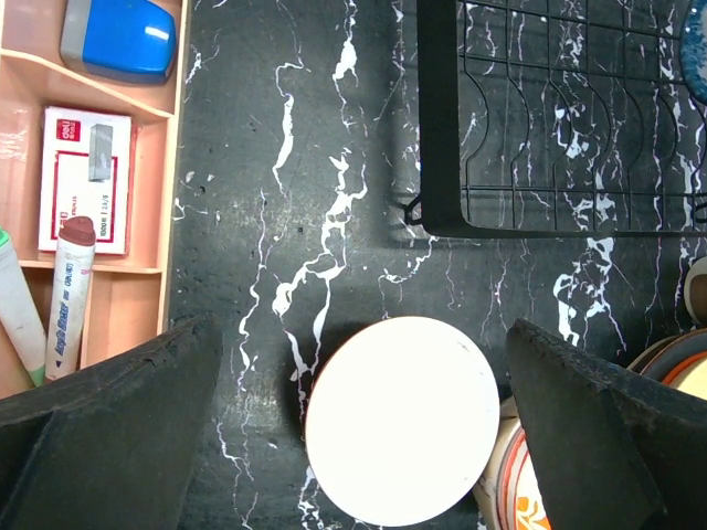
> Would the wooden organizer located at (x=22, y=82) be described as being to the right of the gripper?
No
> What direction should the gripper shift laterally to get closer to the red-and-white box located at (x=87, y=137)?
left
